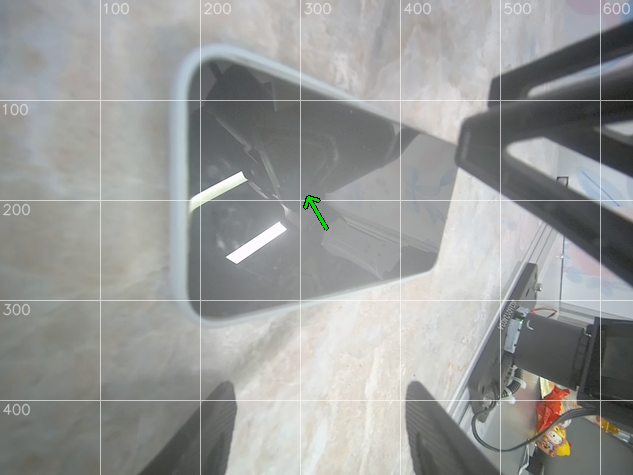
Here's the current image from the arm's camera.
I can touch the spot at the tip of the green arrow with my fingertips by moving 0cm left, 6cm up and 3cm forward.
